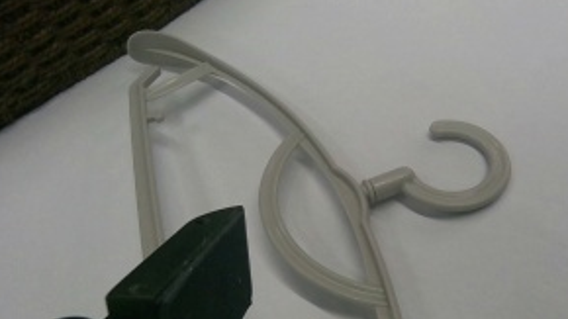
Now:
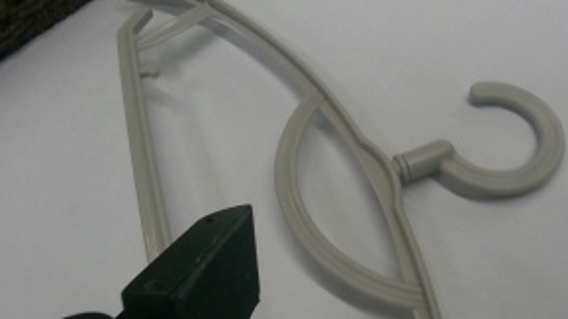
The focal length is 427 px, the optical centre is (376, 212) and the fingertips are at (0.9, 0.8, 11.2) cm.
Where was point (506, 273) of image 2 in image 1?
[460, 277]
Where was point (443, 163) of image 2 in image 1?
[405, 185]
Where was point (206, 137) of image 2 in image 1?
[201, 172]
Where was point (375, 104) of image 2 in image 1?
[348, 140]
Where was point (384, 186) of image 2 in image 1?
[354, 206]
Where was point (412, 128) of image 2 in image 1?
[379, 159]
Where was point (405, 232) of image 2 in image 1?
[370, 243]
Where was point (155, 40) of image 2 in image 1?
[162, 92]
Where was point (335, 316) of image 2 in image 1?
out of view
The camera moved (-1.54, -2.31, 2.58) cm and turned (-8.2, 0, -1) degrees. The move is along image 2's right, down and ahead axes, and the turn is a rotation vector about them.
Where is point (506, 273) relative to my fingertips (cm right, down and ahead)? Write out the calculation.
Same point in image 1: (460, 277)
Lens distortion: small
With the camera's turn undone = (460, 277) rotated by (8.2, 0, 1) degrees = (458, 217)
Shift in y = 217 - 273 = -56 px
Pixels from centre = 217 - 212 = 5 px
Depth = (focal length × move down - pixels from centre × move ahead) / shift = (427 × (-2.31) - 5 × 2.58) / (-56) = (-986.37 - 12.9) / (-56) = -999.27 / (-56) = 17.8 cm
Right of the camera = (x - centre x) × depth / focal length = (506 - 376) × 17.8 / 427 = 5.4 cm
Down from the camera = (y - centre y) × depth / focal length = (273 - 212) × 17.8 / 427 = 2.5 cm
From the fingertips = (right, down, depth) - fingertips = (5.4, 2.5, 17.8) - (0.9, 0.8, 11.2) = (4.5, 1.7, 6.6) cm
Would closing now pinch that exact spot? no
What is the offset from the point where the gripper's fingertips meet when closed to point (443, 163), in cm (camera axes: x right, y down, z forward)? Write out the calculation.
Same point in image 1: (405, 185)
Lens distortion: small
With the camera's turn undone = (405, 185) rotated by (8.2, 0, 1) degrees = (407, 123)
Shift in y = 123 - 163 = -40 px
Pixels from centre = 123 - 212 = -89 px
Depth = (focal length × move down - pixels from centre × move ahead) / shift = (427 × (-2.31) - (-89) × 2.58) / (-40) = (-986.37 - (-229.62)) / (-40) = -756.75 / (-40) = 18.9 cm
Right of the camera = (x - centre x) × depth / focal length = (443 - 376) × 18.9 / 427 = 3.0 cm
Down from the camera = (y - centre y) × depth / focal length = (163 - 212) × 18.9 / 427 = -2.2 cm
From the fingertips = (right, down, depth) - fingertips = (3.0, -2.2, 18.9) - (0.9, 0.8, 11.2) = (2.1, -3.0, 7.7) cm
Would closing now pinch that exact spot? no
